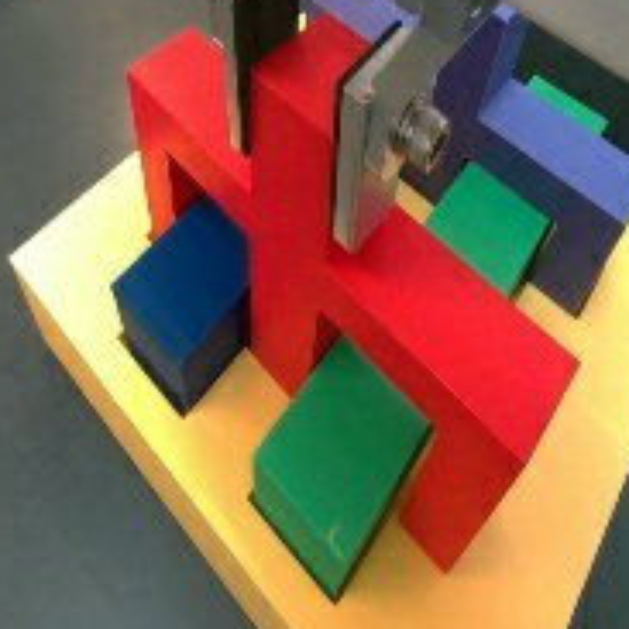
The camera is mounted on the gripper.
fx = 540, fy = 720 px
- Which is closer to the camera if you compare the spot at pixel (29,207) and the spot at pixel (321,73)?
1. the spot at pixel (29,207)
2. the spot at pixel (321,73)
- 2.
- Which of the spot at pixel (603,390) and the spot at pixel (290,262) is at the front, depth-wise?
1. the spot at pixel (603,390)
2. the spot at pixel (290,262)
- 2.
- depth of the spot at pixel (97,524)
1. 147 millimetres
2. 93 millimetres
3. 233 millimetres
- 3.
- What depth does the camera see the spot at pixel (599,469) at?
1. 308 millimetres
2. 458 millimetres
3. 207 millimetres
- 3.
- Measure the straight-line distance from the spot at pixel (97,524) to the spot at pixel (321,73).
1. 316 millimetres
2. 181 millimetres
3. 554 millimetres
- 2.
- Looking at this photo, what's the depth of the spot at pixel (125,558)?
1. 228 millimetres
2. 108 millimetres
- 1.
